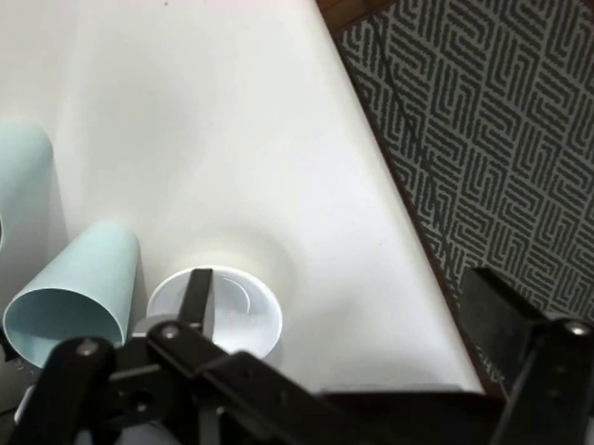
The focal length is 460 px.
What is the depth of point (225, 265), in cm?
46.8
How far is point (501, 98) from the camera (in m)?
1.29
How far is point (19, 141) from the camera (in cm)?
36.5
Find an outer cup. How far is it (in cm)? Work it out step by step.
Position in the image: (70, 304)
Edge pixels: (26, 359), (139, 251)
Size in pixels = sqrt((139 - 26)**2 + (359 - 251)**2) = 156 px
True size ~ 12.9 cm
Depth = focal length * true size / size in pixels = 460 * 12.9 / 156 = 38.0 cm
